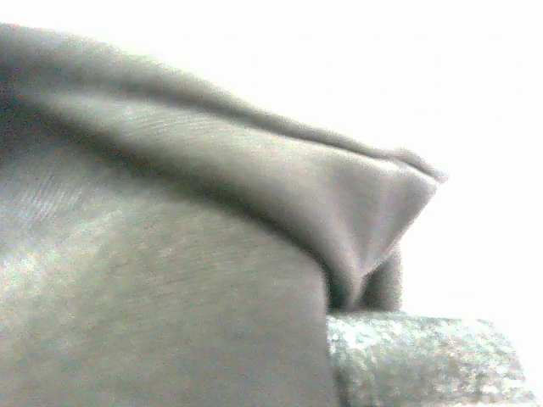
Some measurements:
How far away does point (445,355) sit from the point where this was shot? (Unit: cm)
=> The photo places point (445,355) at a depth of 3.1cm.
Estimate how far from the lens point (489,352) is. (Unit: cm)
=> Point (489,352) sits 3.1cm from the camera.
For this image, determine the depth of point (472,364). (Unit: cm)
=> Point (472,364) lies at roughly 3.0cm from the camera.
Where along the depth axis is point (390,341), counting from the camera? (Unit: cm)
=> From the viewpoint of this photo, point (390,341) is 3.1cm away.
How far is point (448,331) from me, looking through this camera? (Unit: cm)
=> The distance between the lens and point (448,331) is 3.2cm.
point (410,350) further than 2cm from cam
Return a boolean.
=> True
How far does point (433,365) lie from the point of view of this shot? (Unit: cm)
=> Measured from the camera, point (433,365) is 3.0cm away.
